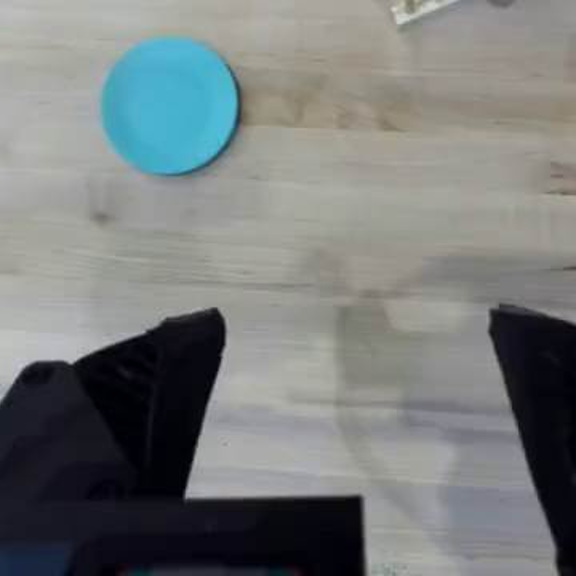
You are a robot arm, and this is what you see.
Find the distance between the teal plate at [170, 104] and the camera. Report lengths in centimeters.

Estimated at 48.5 cm.

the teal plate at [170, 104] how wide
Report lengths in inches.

Something like 4.5 in.

